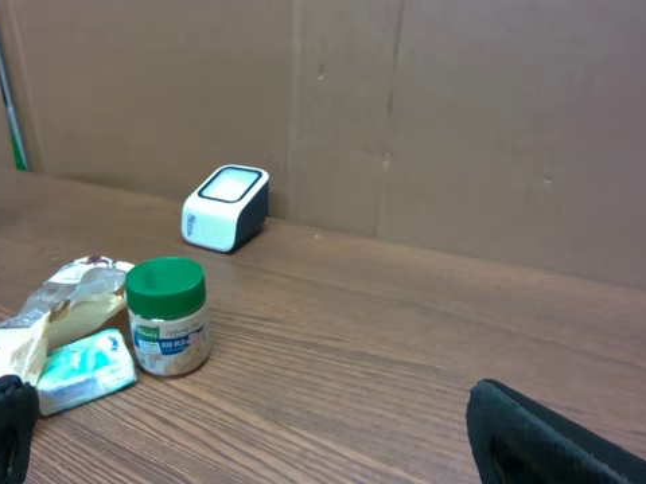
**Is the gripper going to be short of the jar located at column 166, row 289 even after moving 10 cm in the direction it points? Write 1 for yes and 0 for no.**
1

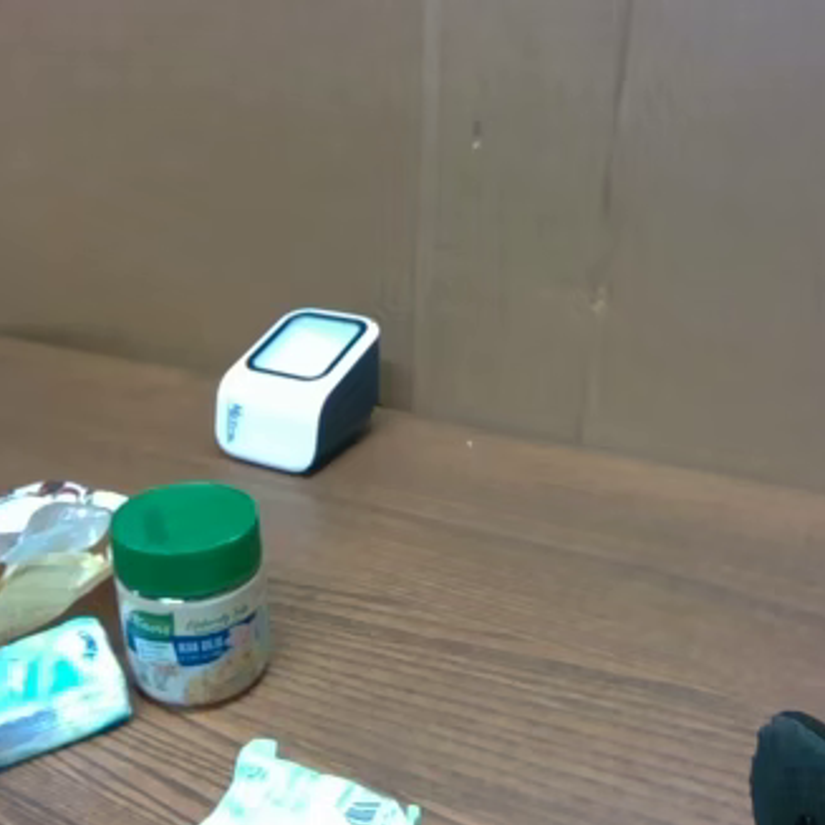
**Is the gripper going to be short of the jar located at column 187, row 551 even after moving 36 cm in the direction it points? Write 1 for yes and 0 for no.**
0

